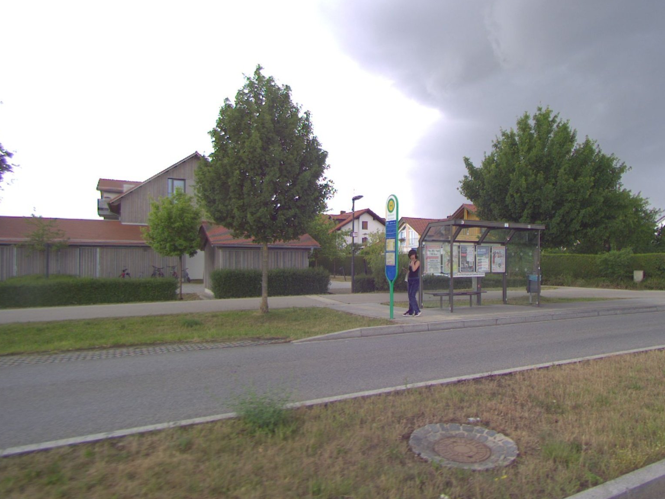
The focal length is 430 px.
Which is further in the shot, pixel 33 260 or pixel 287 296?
pixel 33 260

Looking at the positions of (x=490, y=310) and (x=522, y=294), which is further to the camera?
(x=522, y=294)

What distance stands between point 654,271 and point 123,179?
46.9 meters

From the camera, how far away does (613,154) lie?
14.7m

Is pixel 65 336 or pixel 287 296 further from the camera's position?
pixel 287 296

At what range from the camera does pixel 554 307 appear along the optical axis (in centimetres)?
1198

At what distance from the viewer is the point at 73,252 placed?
29.3 meters

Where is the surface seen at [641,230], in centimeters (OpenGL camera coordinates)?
(2030, 118, -2655)

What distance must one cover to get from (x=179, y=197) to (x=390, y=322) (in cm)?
1456

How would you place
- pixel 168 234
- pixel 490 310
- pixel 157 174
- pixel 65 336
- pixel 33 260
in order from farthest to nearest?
pixel 157 174 > pixel 33 260 > pixel 168 234 > pixel 490 310 > pixel 65 336

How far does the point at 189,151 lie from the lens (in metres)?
35.3

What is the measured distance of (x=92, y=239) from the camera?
29.3m

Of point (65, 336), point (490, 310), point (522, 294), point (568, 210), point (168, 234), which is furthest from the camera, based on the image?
point (168, 234)

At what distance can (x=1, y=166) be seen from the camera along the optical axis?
9.73 m

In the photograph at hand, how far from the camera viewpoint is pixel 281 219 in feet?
37.2

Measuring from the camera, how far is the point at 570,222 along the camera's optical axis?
14.2m

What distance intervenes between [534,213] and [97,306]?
589 inches

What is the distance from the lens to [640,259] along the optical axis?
81.4 feet

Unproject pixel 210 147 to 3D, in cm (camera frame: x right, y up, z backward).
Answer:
(-324, 262, -1175)

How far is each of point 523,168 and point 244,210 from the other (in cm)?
960

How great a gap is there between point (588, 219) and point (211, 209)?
1275 centimetres

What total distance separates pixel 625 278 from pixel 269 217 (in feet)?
75.1

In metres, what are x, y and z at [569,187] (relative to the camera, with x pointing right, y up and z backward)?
(7.98, 2.01, -13.79)
